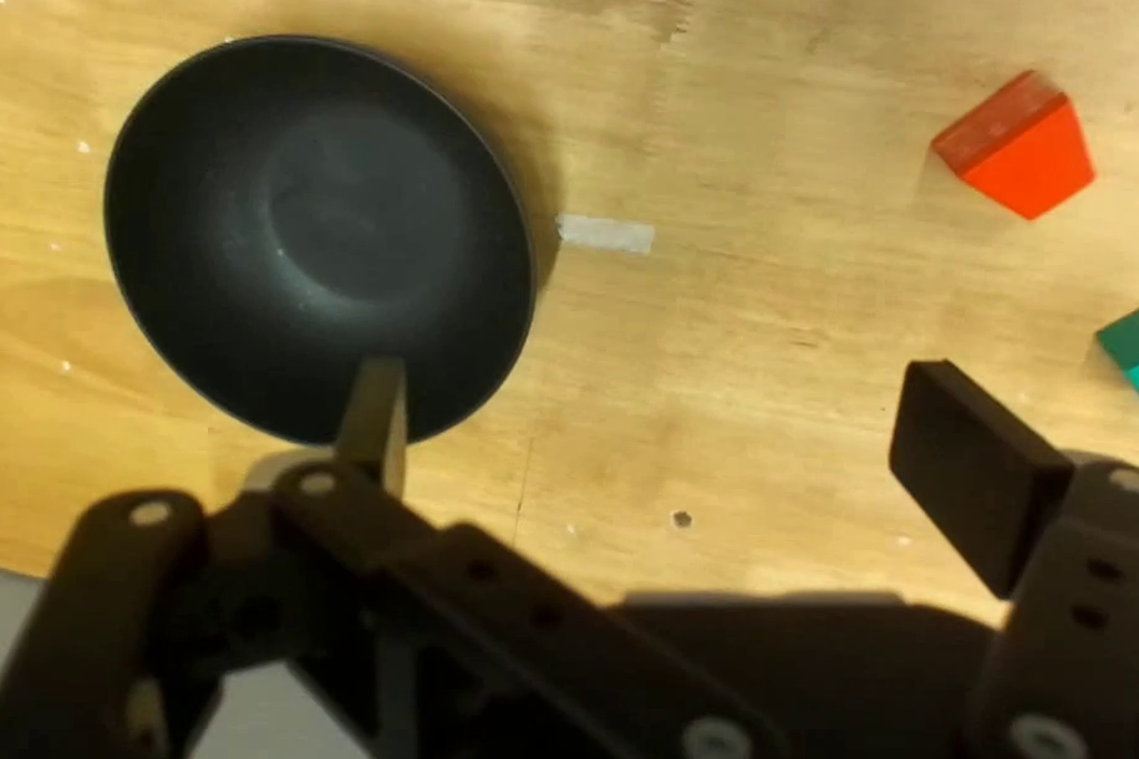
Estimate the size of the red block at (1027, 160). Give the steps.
Real span ≈ 4.6 cm
Endpoints: (984, 102), (1058, 202)
Apparent span = √((1058 - 984)² + (202 - 102)²) = 124 px
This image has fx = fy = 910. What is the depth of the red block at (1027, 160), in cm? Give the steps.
Depth = focal length × real span / apparent span = 910 × 4.6 / 124 = 33.8 cm
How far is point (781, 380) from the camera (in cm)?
41.3
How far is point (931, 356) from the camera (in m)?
0.393
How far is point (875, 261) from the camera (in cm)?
38.0
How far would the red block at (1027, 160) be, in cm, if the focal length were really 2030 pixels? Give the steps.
Depth = focal length × real span / apparent span = 2030 × 4.6 / 124 = 75.3 cm
